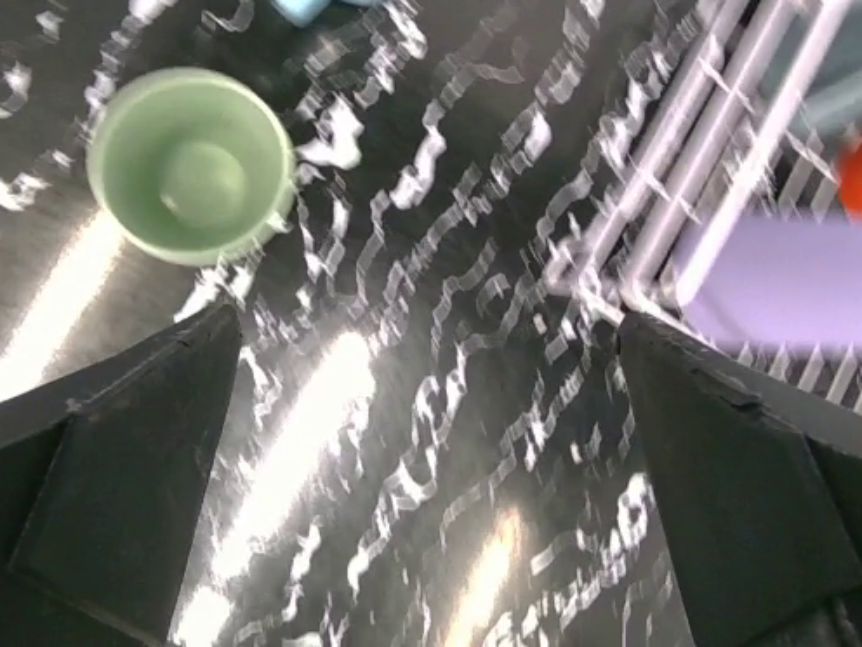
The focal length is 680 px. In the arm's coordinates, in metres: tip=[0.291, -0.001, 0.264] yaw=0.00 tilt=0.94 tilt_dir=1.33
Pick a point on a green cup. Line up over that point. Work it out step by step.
Green cup: pixel (188, 160)
Spot straight below the gripper: (296, 281)
Error right in the image ≈ -0.060 m
Error up in the image ≈ 0.066 m
Image right, in the arm's axes = (cos(yaw), sin(yaw)) = (cos(0.00), sin(0.00)) = (1.000, 0.000)
Image up, in the arm's axes = (-sin(yaw), cos(yaw)) = (0.000, 1.000)
Move = error right × image right + error up × image up = -0.060 × (1.000, 0.000) + 0.066 × (0.000, 1.000) = (-0.060, 0.066) m
Target = tip + move = (0.291, -0.001) + (-0.060, 0.066) = (0.231, 0.065) m
Distance to move = √((-0.060)² + 0.066²) = 0.089 m
Lined up already (within 0.02 m)? 0.089 ≥ 0.02, so no
